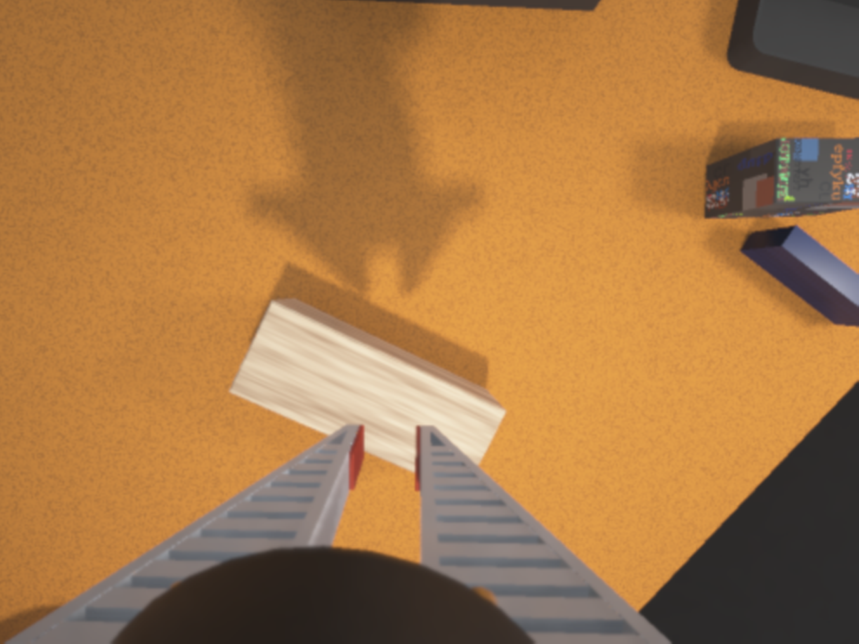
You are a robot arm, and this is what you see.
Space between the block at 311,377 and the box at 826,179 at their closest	18.8 centimetres
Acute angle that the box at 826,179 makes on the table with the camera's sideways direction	2 degrees
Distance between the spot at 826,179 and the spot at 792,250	4.1 centimetres
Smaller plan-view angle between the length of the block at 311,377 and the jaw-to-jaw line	26 degrees
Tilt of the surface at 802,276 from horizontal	89 degrees
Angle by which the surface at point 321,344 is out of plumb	90 degrees
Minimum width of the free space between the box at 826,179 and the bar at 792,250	0.9 centimetres
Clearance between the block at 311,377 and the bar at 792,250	20.0 centimetres
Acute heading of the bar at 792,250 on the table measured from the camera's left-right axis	34 degrees
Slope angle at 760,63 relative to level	90 degrees
